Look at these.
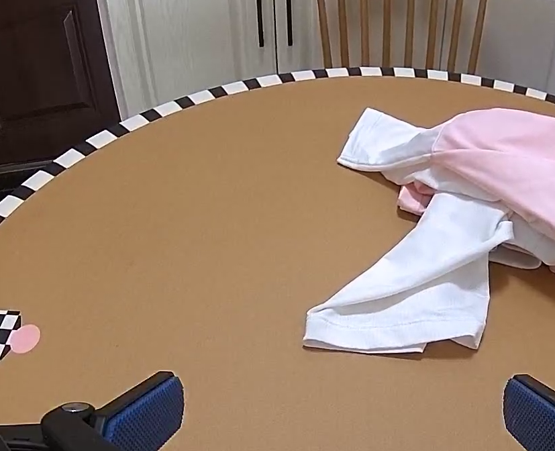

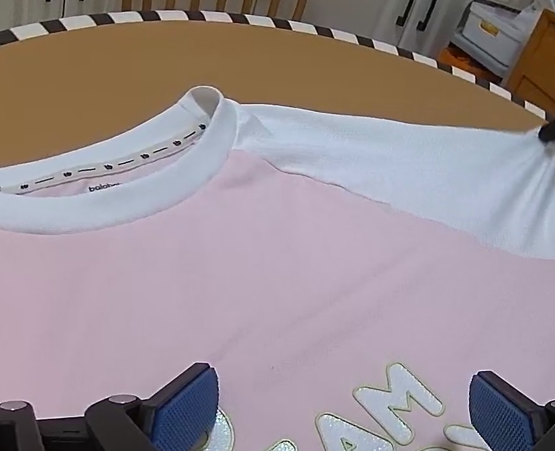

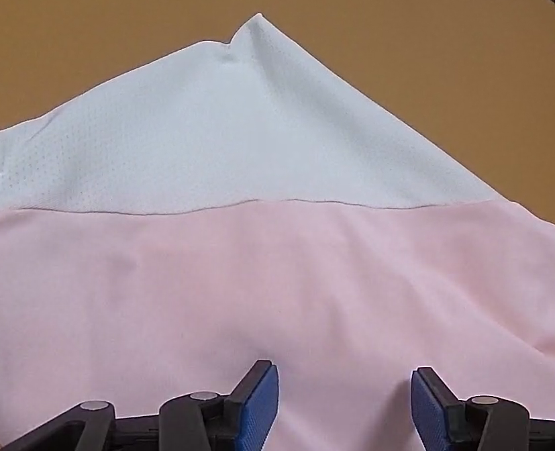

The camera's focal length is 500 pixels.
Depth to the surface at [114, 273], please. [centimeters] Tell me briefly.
Roughly 14.5 cm from the viewpoint.

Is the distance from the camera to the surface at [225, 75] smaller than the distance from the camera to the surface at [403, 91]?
yes

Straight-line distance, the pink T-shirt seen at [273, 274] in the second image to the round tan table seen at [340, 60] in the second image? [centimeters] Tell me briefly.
Around 28.2 cm.

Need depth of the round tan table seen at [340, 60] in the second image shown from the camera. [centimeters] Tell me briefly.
About 43.0 cm from the camera.

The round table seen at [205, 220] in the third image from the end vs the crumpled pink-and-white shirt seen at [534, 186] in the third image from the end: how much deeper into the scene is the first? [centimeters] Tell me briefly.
11.1 cm more distance.

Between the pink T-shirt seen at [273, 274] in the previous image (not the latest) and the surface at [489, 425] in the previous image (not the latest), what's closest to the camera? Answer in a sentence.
The surface at [489, 425] in the previous image (not the latest) is nearer.

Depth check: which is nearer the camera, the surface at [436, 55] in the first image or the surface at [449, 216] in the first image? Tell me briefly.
Looks like the surface at [449, 216] in the first image.

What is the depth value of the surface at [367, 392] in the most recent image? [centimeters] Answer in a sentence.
It's roughly 15.0 cm from the lens.

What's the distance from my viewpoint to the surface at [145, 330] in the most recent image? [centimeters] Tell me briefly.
14.1 cm from the camera.

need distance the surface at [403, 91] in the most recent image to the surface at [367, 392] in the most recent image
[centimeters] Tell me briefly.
About 17.6 cm apart.

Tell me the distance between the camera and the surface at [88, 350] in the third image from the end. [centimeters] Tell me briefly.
32.7 cm.

